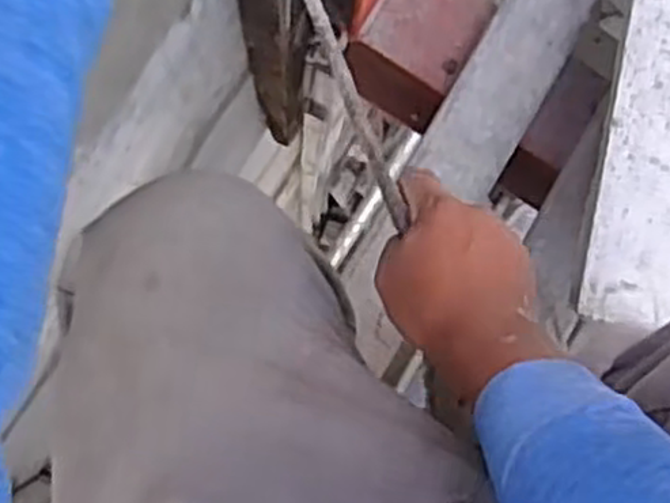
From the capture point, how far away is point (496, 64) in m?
0.858

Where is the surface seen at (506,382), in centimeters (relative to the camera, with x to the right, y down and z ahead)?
(8.7, 6.6, 47.1)

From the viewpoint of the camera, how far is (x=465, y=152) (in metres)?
0.841

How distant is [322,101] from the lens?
167.2 centimetres

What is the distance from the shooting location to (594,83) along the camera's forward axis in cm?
91.6

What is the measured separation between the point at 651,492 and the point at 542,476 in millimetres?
58

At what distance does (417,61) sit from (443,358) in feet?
1.446

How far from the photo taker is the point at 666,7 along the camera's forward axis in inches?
29.76

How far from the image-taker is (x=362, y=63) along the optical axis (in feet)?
3.651

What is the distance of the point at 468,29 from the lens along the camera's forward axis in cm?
90.6

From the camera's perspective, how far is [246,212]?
0.594 m

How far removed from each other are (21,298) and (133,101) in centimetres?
46.1

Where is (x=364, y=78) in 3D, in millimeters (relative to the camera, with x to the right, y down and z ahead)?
(39, -200, 1118)

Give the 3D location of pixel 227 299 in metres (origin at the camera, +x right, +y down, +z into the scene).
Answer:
(-0.060, 0.028, 0.567)

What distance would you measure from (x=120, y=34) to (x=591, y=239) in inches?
14.96

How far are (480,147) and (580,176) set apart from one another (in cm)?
9.5

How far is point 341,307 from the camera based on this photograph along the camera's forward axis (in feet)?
2.196
